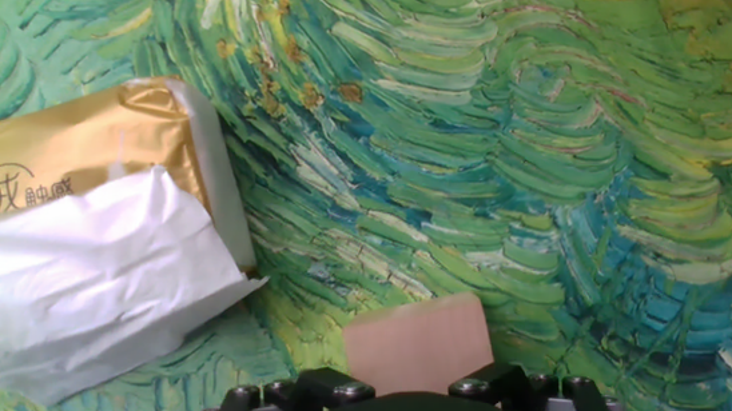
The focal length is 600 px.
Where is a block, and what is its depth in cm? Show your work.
Location: (416, 344)
Edge pixels: (349, 364), (488, 335)
Apparent span = sqrt((488 - 349)^2 + (364 - 335)^2) = 142 px
True span: about 5.8 cm
Distance = focal length * true span / apparent span = 600 * 5.8 / 142 = 24.5 cm
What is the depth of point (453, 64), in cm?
32.0
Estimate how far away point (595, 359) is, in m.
0.31
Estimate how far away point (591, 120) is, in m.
0.32
